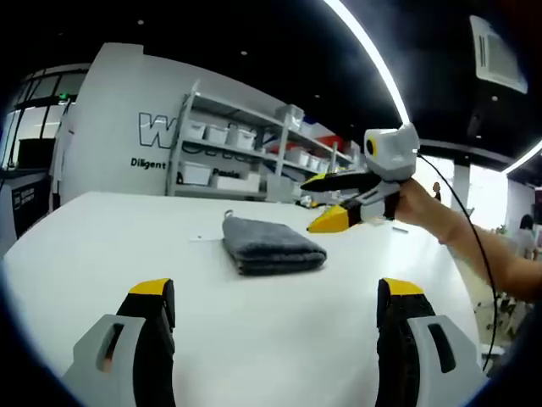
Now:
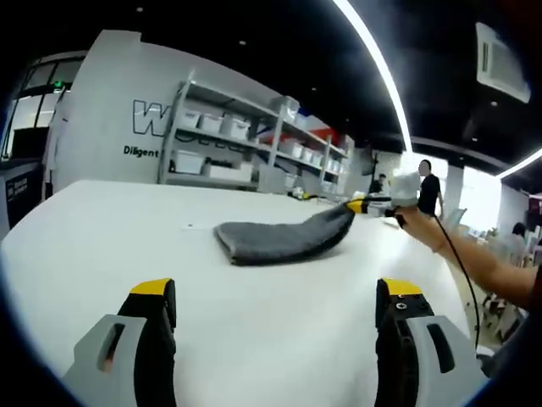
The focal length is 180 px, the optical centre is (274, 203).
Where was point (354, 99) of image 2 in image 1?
[357, 104]
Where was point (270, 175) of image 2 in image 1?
[278, 184]
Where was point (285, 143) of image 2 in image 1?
[292, 152]
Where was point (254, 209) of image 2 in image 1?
[261, 219]
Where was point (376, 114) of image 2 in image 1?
[379, 116]
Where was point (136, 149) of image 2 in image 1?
[143, 161]
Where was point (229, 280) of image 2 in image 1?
[234, 287]
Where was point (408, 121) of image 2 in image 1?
[411, 121]
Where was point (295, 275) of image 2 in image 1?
[300, 282]
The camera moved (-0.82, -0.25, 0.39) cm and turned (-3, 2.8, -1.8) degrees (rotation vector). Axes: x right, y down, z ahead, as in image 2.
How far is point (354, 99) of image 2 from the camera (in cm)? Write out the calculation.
Same point in image 1: (357, 104)
Lens distortion: too large to triangulate
Depth by eye ≈ 315.4 cm
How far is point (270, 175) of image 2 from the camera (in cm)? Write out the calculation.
Same point in image 1: (278, 184)
Lens distortion: small
Without the rotation = (278, 184) rotated by (3, -2.8, 1.8) degrees = (270, 174)
Parallax in y = 174 − 175 = -1 px, too small to triangulate
Depth by eye ≈ 243.8 cm
